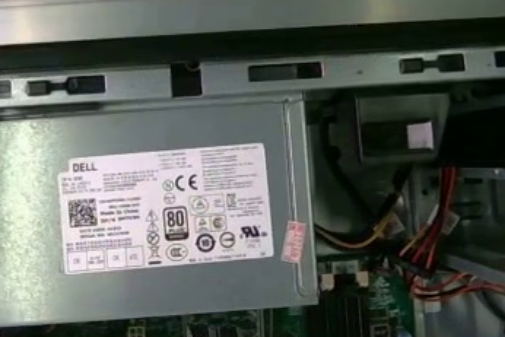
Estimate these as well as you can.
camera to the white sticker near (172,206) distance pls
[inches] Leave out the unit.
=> 8.4
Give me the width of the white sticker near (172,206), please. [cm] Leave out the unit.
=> 4.2
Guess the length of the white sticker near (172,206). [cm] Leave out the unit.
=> 7.7
